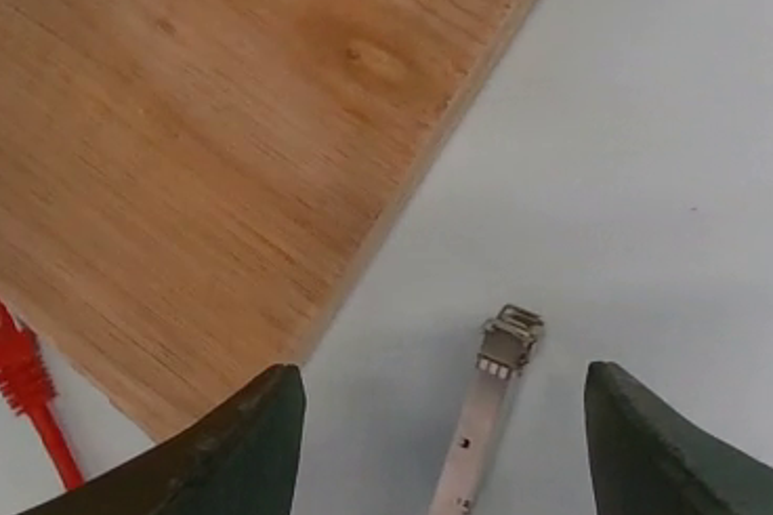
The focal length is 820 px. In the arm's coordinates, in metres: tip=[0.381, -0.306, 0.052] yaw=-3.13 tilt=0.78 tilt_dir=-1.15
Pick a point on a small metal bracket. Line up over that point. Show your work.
Small metal bracket: at (513, 333)
Spot straight below the gripper: (494, 352)
Gap right in the image ~ 0.005 m
Gap up in the image ~ 0.004 m
Image right, in the arm's axes = (cos(yaw), sin(yaw)) = (cos(-3.13), sin(-3.13)) = (-1.000, -0.012)
Image up, in the arm's axes = (-sin(yaw), cos(yaw)) = (0.012, -1.000)
Move = gap right * image right + gap up * image up = 0.005 * (-1.000, -0.012) + 0.004 * (0.012, -1.000) = (-0.005, -0.004) m
Goal = tip + move = (0.381, -0.306) + (-0.005, -0.004) = (0.376, -0.310) m
Distance to move = sqrt((-0.005)**2 + (-0.004)**2) = 0.006 m
Already lined up (within 0.02 m)? 0.006 < 0.02, so yes
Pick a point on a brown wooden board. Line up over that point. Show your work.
Brown wooden board: at (154, 38)
Spot straight below the gripper: (494, 352)
Gap right in the image ~ -0.076 m
Gap up in the image ~ 0.068 m
Image right, in the arm's axes = (cos(yaw), sin(yaw)) = (cos(-3.13), sin(-3.13)) = (-1.000, -0.012)
Image up, in the arm's axes = (-sin(yaw), cos(yaw)) = (0.012, -1.000)
Move = gap right * image right + gap up * image up = -0.076 * (-1.000, -0.012) + 0.068 * (0.012, -1.000) = (0.077, -0.067) m
Goal = tip + move = (0.381, -0.306) + (0.077, -0.067) = (0.458, -0.373) m
Distance to move = sqrt(0.077**2 + (-0.067)**2) = 0.102 m
Already lined up (within 0.02 m)? 0.102 >= 0.02, so no
